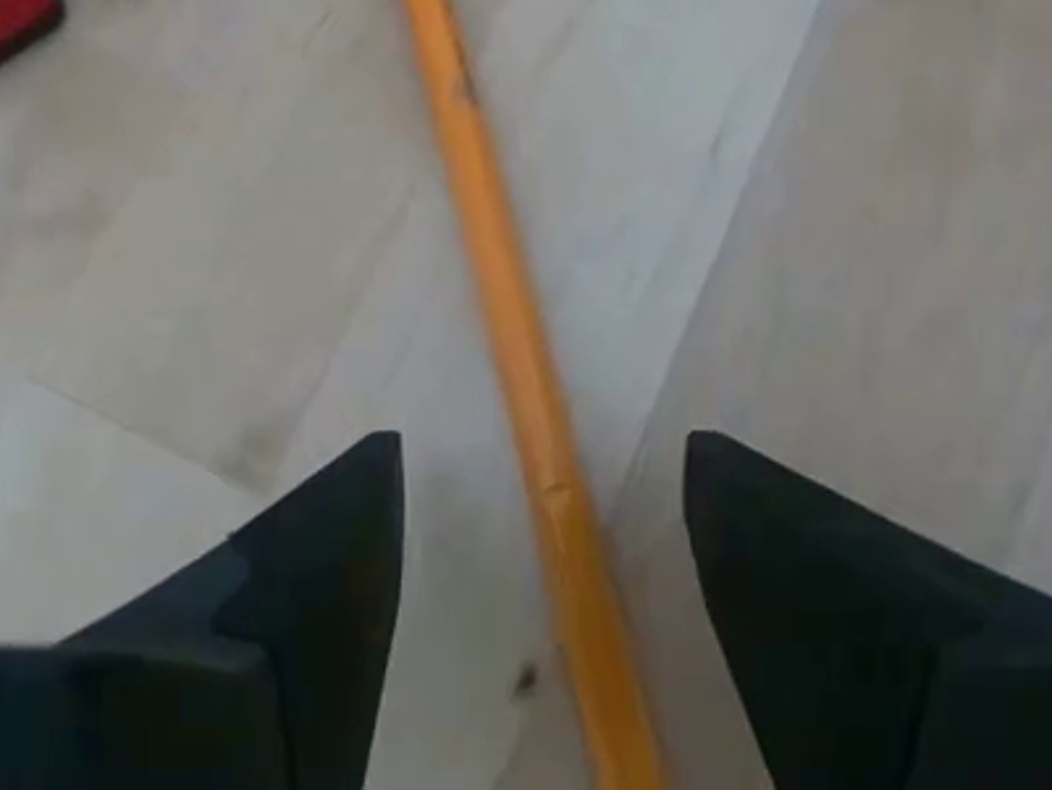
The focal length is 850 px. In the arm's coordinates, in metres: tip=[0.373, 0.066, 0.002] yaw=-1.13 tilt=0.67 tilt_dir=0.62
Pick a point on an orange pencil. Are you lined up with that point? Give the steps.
Orange pencil: at (505, 345)
Spot straight below the gripper: (551, 476)
Error right in the image ≈ -0.006 m
Error up in the image ≈ 0.018 m
Image right, in the arm's axes = (cos(yaw), sin(yaw)) = (cos(-1.13), sin(-1.13)) = (0.427, -0.904)
Image up, in the arm's axes = (-sin(yaw), cos(yaw)) = (0.904, 0.427)
Move = error right × image right + error up × image up = -0.006 × (0.427, -0.904) + 0.018 × (0.904, 0.427) = (0.014, 0.013) m
New position = tip + move = (0.373, 0.066) + (0.014, 0.013) = (0.387, 0.079) m
Distance to move = √(0.014² + 0.013²) = 0.019 m
Lined up (within 0.02 m)? 0.019 < 0.02, so yes
